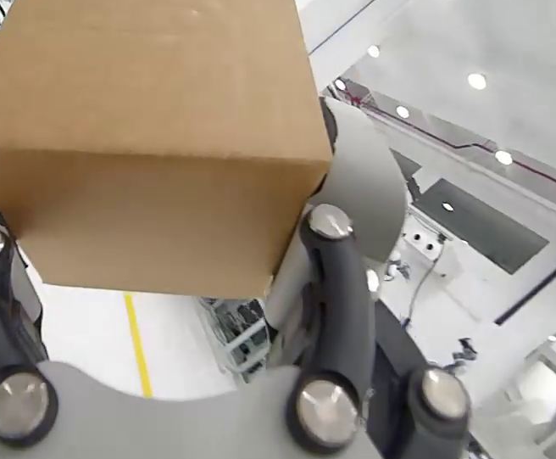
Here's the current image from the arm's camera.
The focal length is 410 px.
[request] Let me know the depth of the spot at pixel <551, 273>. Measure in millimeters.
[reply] 5367 mm.
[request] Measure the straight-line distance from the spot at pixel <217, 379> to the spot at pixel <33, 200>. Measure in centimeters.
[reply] Looks like 379.6 cm.
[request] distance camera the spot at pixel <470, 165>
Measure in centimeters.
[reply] Estimated at 606.3 cm.
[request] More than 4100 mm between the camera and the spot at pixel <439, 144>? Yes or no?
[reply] Yes
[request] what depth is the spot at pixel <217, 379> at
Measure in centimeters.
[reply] About 364.3 cm from the camera.
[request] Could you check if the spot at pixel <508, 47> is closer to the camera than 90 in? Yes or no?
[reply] No
